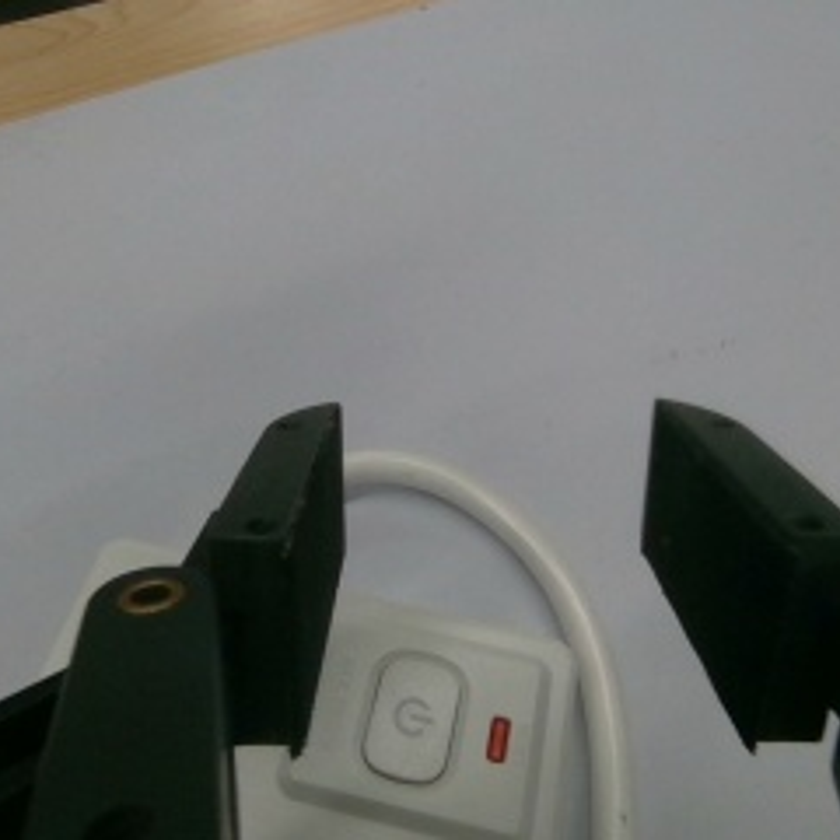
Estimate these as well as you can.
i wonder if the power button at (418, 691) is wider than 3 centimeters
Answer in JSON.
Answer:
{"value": false}
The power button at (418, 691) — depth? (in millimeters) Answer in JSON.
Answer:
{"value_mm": 120}
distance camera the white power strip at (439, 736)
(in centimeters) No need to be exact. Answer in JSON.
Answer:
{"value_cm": 12}
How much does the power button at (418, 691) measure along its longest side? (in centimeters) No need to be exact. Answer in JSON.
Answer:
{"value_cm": 2}
